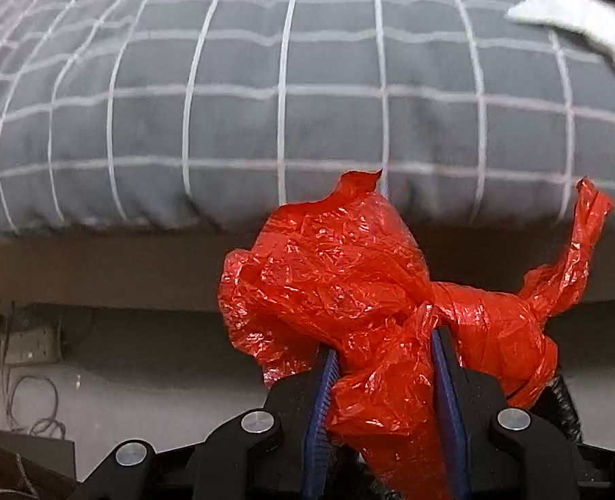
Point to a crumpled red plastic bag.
[387, 301]

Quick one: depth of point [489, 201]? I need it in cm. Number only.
19.3

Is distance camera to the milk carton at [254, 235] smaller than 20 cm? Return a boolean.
not found

